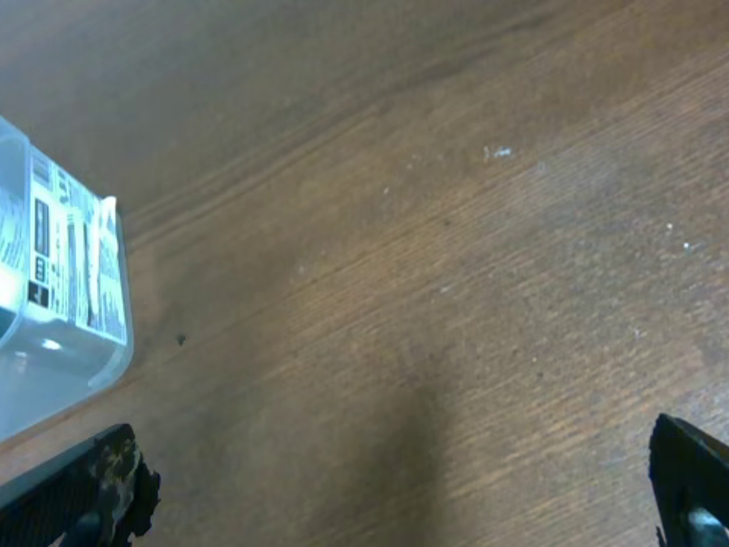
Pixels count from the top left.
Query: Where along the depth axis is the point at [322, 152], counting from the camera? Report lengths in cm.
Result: Maybe 26 cm.
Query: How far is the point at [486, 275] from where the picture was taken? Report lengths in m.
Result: That's 0.21 m.
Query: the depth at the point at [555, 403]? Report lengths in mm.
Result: Roughly 179 mm from the viewpoint.
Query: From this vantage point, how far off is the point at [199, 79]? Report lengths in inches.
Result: It's 13 in away.
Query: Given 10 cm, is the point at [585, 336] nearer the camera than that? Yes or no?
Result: no
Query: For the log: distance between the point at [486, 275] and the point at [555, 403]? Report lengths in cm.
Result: Straight line: 6 cm.
